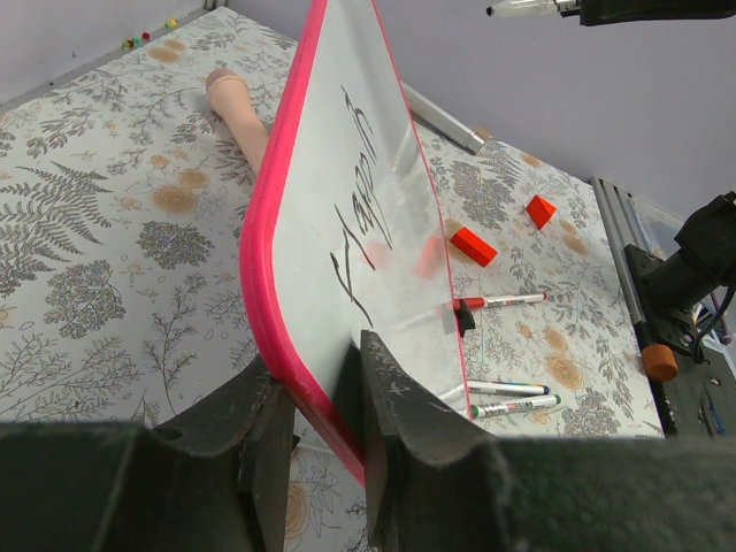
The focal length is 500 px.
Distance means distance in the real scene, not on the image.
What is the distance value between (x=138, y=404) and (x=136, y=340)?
50mm

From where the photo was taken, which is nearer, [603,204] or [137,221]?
[137,221]

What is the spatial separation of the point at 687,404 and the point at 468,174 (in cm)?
39.0

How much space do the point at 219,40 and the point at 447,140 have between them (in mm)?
377

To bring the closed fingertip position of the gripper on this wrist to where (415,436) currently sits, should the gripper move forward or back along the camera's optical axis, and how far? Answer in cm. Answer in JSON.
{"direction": "back", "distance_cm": 7.4}

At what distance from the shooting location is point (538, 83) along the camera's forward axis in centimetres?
83.3

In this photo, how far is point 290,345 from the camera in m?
0.103

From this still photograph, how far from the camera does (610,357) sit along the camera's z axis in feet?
1.811

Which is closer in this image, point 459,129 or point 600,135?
point 459,129

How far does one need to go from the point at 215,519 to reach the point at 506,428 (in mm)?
403

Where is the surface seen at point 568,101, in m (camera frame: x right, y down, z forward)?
(0.330, -0.289, 0.843)

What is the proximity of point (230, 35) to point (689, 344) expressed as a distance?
2.492 ft

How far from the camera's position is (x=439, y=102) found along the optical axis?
876 mm

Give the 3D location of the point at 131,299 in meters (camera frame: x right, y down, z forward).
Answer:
(-0.177, 0.018, 0.356)

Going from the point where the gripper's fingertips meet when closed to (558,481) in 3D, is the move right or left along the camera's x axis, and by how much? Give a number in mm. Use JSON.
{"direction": "right", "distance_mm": 25}

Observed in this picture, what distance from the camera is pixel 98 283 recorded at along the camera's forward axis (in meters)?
0.353

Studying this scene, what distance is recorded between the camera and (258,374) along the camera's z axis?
0.341 ft

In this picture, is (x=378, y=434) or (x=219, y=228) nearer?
(x=378, y=434)

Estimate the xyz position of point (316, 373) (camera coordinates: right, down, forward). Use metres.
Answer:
(-0.012, 0.022, 0.111)

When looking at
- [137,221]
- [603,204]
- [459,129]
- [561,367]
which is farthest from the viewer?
[603,204]

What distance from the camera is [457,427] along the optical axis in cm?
7.9

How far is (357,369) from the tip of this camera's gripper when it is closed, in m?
0.016

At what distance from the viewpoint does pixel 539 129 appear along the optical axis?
34.59 inches

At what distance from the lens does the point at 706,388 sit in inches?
22.58

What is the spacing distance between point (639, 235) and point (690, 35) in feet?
0.974

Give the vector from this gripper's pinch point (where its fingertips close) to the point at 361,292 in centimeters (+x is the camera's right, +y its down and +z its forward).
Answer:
(1.1, -1.5, 1.9)

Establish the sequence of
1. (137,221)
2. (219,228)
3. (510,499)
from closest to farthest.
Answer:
(510,499) < (137,221) < (219,228)
